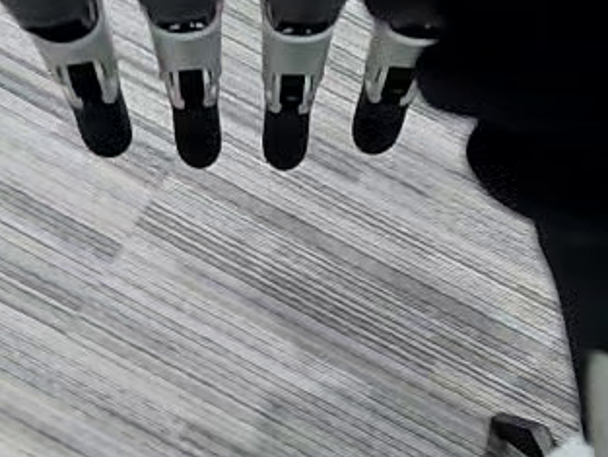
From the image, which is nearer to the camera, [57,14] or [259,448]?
[57,14]

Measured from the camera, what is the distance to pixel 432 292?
2.285 feet

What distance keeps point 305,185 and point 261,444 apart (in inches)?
11.75

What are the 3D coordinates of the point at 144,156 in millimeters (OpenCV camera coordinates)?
(-182, -80, 695)

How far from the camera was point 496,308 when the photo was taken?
0.70 metres

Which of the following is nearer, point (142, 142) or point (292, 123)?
point (292, 123)

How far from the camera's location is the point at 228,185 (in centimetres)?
70.1

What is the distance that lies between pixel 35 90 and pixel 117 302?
0.882ft

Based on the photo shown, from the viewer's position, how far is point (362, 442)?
2.018 feet

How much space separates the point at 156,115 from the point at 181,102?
0.57 metres

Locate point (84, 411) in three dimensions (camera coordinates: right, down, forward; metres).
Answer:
(-0.217, 0.179, 0.576)

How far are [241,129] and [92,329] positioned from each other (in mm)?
290

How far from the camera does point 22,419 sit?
56.3 centimetres

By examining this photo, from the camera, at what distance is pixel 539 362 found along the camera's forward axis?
27.02 inches

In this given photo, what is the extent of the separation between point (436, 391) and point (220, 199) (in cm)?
32.0

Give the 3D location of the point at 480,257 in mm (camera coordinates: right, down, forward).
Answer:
(207, 35, 726)

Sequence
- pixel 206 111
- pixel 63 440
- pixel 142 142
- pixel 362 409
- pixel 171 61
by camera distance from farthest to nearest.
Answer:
1. pixel 142 142
2. pixel 362 409
3. pixel 63 440
4. pixel 206 111
5. pixel 171 61

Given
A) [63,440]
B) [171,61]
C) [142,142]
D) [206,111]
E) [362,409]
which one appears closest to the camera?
[171,61]

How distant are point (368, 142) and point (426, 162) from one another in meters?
0.56

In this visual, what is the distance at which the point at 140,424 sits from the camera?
58.1 cm

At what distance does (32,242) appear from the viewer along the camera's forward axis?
24.89 inches

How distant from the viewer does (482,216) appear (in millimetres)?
749

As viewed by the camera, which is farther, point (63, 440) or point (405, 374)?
point (405, 374)
